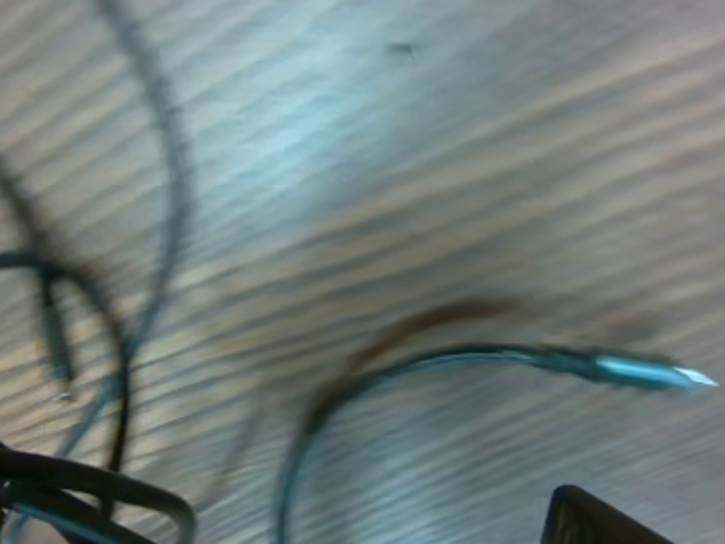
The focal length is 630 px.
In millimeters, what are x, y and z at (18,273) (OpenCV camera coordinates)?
(-114, 1, 197)

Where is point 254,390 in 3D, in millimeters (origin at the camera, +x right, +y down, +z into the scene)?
(-36, 39, 203)

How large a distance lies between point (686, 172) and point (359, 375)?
0.111 metres

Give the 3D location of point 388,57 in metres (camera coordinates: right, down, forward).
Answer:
(0.007, -0.062, 0.187)

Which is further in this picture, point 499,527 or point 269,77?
point 499,527

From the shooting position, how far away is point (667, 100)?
0.190 metres

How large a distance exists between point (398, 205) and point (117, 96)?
93 millimetres

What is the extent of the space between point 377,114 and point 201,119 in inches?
2.09

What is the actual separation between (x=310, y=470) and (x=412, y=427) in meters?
0.036

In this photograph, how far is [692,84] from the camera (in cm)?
18.9

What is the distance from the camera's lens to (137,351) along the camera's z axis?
0.659 feet

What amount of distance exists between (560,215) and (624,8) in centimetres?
5.9

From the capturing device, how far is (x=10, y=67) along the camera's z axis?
18.7 centimetres

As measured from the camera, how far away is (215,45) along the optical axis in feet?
0.611

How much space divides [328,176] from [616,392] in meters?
0.110

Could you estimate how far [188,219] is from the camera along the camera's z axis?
19.4cm

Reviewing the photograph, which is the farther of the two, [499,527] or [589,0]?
[499,527]

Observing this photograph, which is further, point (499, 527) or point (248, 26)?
point (499, 527)

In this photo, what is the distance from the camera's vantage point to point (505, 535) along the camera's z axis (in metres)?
0.210

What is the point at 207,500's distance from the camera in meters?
0.209

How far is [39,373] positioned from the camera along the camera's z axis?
202mm
